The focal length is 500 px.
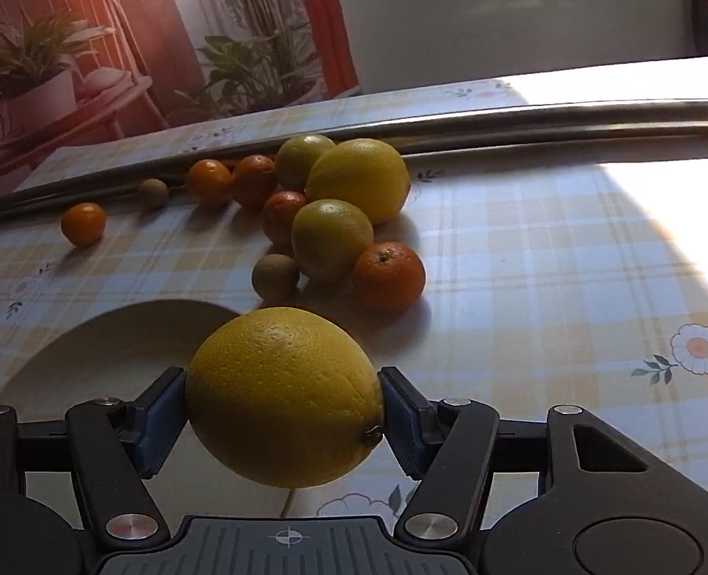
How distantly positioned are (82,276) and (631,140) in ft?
1.44

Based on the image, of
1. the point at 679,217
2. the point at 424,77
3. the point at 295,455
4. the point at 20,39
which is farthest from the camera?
the point at 424,77

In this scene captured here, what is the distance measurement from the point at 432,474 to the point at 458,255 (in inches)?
8.90

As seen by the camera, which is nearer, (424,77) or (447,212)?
(447,212)

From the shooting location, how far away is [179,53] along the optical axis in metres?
0.95

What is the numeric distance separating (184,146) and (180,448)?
0.37 meters

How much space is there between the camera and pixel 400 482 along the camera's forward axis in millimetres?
201

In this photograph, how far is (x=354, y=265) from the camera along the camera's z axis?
27.8cm

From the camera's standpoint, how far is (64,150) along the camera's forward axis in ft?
2.06

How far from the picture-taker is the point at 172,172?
1.367 feet

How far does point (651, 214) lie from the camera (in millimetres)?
274

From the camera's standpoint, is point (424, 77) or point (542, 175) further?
point (424, 77)

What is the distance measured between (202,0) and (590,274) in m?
0.99

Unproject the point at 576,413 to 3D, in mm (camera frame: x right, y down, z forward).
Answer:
(44, 25, 91)

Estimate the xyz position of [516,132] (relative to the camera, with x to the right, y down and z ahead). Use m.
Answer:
(0.120, -0.110, 0.345)

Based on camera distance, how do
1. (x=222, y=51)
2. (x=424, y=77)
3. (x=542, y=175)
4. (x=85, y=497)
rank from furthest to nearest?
(x=424, y=77) > (x=222, y=51) > (x=542, y=175) > (x=85, y=497)

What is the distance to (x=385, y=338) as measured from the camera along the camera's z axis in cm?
26.1

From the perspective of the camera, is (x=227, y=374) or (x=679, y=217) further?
(x=679, y=217)

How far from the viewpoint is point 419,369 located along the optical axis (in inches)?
9.49

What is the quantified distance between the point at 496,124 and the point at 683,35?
131.7 centimetres

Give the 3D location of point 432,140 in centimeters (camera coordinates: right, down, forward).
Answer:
(5.9, -10.6, 36.1)

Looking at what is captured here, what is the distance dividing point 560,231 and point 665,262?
0.222 ft

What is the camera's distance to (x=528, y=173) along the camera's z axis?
0.33 metres
